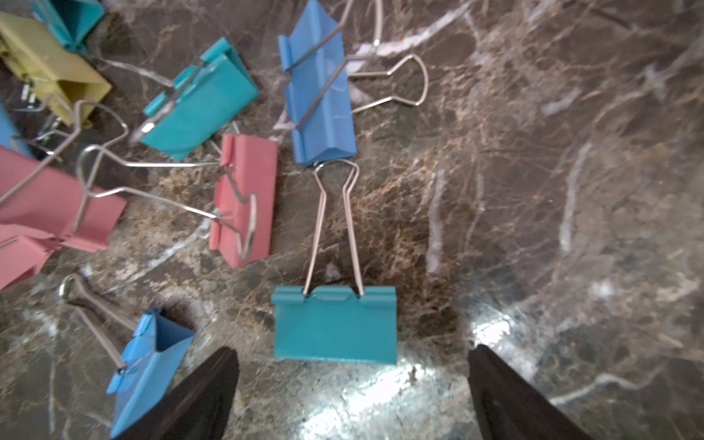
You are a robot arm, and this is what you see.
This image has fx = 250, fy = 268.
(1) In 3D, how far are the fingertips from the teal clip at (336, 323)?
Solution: 14 millimetres
